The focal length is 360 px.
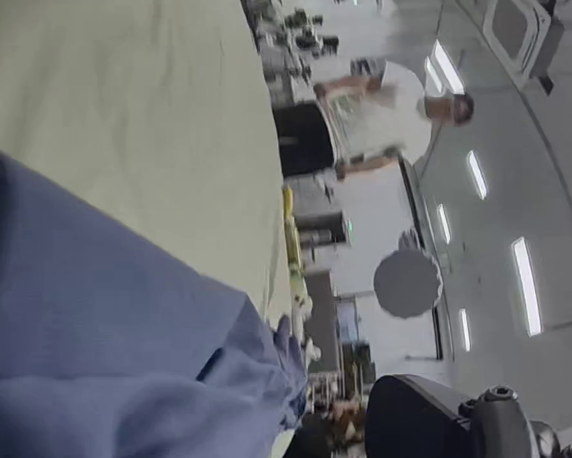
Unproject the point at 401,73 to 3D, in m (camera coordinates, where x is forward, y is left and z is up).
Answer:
(1.955, -0.708, 0.879)

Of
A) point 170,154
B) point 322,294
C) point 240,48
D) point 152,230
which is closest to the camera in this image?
point 152,230

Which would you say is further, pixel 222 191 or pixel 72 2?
pixel 222 191

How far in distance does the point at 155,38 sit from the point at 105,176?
0.475ft

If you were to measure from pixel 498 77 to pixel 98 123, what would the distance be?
28.718ft

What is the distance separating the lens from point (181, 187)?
0.267 meters

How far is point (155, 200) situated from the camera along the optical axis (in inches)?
8.46

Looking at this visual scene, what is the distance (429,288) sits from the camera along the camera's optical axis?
3902mm

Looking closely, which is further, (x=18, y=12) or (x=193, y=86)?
(x=193, y=86)

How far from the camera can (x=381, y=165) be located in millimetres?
2217

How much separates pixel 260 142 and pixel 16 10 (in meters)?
0.785

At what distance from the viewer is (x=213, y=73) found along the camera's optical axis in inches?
16.99

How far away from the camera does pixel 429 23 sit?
676.5 cm

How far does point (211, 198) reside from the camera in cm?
35.2

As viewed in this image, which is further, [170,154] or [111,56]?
[170,154]

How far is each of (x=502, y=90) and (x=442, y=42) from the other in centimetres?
170.4

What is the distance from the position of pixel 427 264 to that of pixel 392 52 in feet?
17.981

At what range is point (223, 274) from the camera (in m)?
0.371

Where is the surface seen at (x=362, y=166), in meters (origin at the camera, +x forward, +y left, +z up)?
(2.173, -0.470, 0.369)

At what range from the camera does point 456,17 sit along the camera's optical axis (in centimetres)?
662.6

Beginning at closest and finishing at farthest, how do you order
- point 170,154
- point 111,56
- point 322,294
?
point 111,56 → point 170,154 → point 322,294

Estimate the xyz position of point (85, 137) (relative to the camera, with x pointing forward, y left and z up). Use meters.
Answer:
(0.137, 0.086, 0.040)

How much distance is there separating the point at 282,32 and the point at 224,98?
17.963 ft
